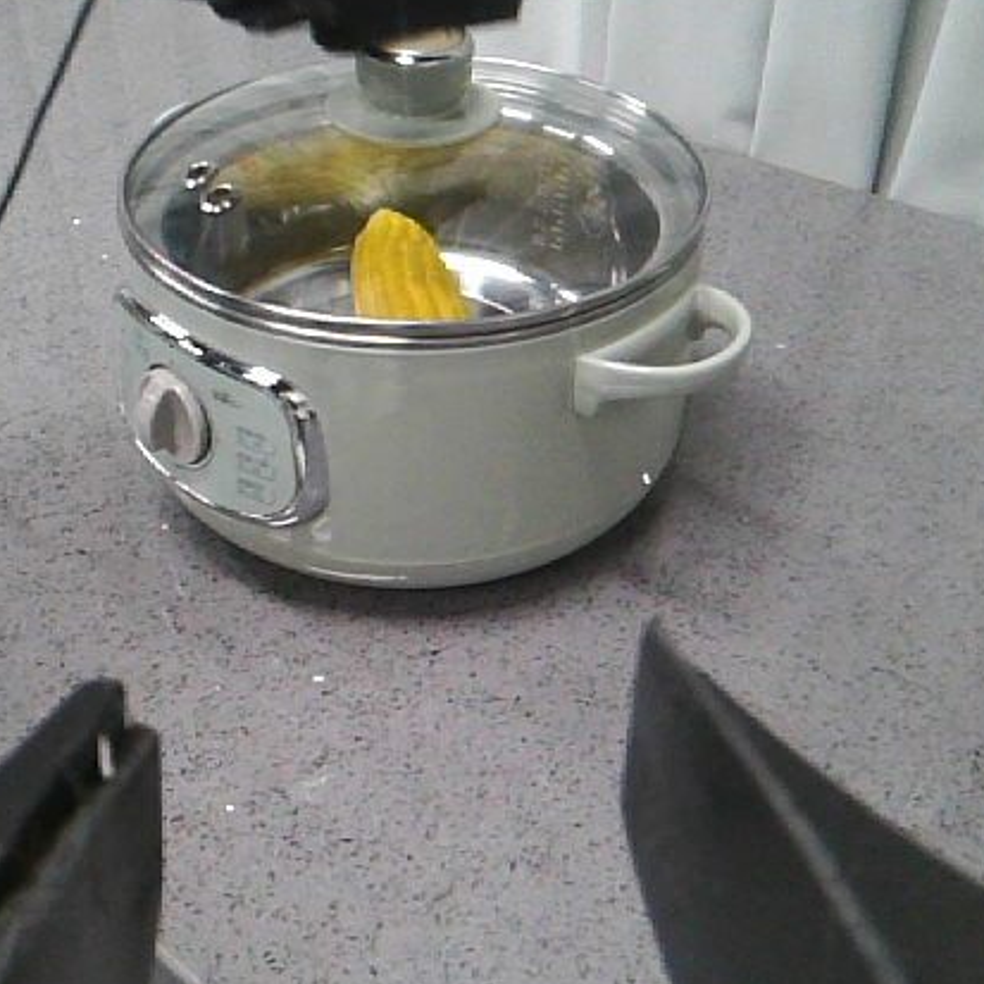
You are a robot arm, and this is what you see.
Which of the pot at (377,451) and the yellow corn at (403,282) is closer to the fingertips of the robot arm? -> The pot
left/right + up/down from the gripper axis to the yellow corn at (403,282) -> 0.012 m to the right, then 0.044 m down
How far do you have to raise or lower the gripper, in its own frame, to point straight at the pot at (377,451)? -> 0.080 m down
